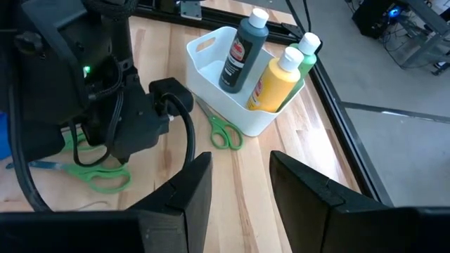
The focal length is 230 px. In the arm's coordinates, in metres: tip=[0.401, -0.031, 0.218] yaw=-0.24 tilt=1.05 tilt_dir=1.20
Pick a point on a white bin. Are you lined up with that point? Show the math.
White bin: at (210, 67)
Going straight down, the gripper lands at: (190, 252)
Offset right in the picture ≈ 0.007 m
Offset up in the picture ≈ 0.347 m
Picture right, in the arm's axes = (cos(yaw), sin(yaw)) = (cos(-0.24), sin(-0.24)) = (0.971, -0.238)
Picture up, in the arm's axes = (-sin(yaw), cos(yaw)) = (0.238, 0.971)
Move = offset right * picture right + offset up * picture up = 0.007 * (0.971, -0.238) + 0.347 * (0.238, 0.971) = (0.089, 0.335) m
Target = tip + move = (0.401, -0.031) + (0.089, 0.335) = (0.490, 0.304) m
Length of the move = sqrt(0.089^2 + 0.335^2) = 0.347 m
Lined up (within 0.02 m)? 0.347 >= 0.02, so no
